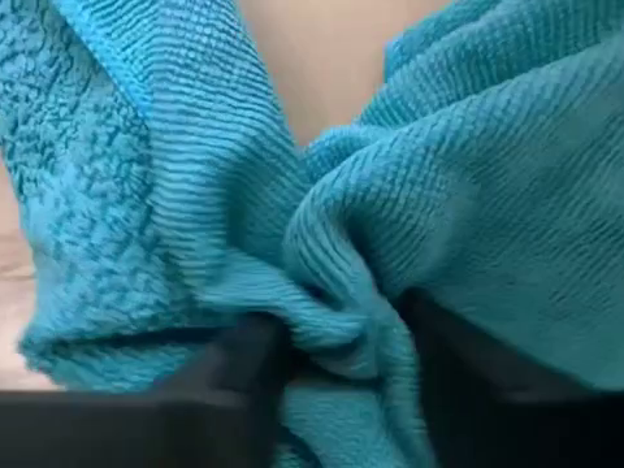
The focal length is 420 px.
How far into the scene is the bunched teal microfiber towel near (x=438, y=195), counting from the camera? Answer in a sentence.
The distance from the camera to the bunched teal microfiber towel near (x=438, y=195) is 9.1 centimetres.
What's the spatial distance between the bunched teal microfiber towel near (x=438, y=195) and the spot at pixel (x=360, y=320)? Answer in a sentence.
The 3D distance between the bunched teal microfiber towel near (x=438, y=195) and the spot at pixel (x=360, y=320) comes to 3.2 centimetres.
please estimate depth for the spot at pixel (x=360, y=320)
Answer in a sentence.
Measured from the camera, the spot at pixel (x=360, y=320) is 9.0 centimetres away.
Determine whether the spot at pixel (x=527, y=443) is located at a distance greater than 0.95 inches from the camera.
yes
